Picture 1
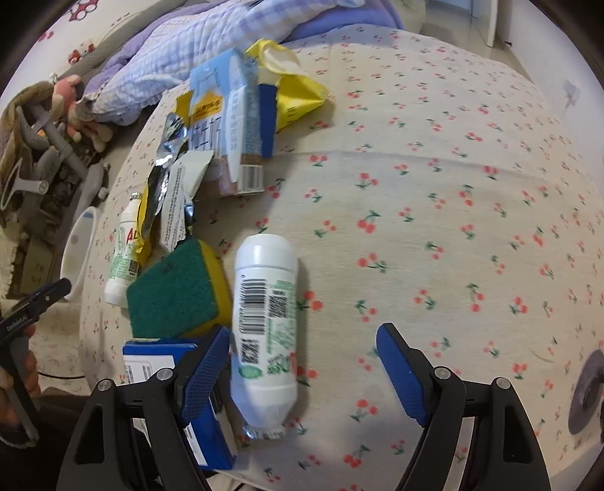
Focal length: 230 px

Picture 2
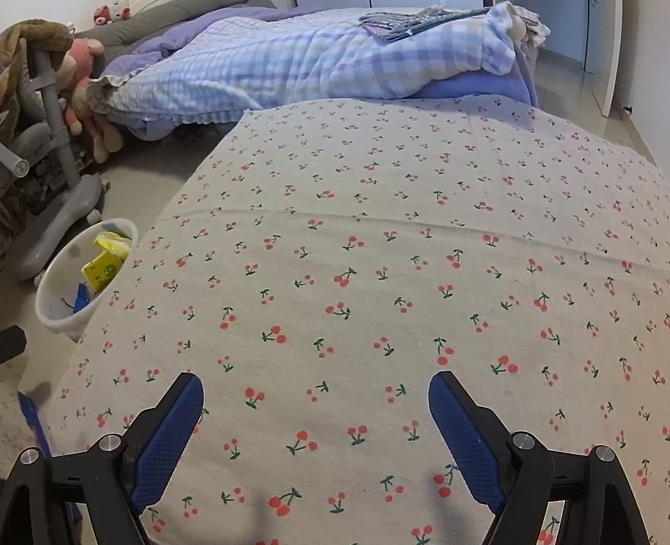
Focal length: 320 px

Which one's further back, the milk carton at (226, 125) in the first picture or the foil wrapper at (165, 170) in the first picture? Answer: Looks like the foil wrapper.
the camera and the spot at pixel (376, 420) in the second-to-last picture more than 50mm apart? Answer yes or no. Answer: yes
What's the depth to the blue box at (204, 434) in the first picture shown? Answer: Close to 103mm.
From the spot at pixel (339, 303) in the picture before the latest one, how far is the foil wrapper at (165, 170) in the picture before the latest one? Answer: Looks like 171mm.
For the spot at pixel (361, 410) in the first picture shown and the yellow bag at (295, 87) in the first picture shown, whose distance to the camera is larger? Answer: The yellow bag at (295, 87) in the first picture shown is more distant.
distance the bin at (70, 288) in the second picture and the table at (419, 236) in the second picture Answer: Approximately 493mm.
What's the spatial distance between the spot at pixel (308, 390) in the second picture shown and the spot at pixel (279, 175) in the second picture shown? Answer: Estimated: 249mm.
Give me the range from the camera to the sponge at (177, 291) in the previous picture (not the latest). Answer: Roughly 138mm.
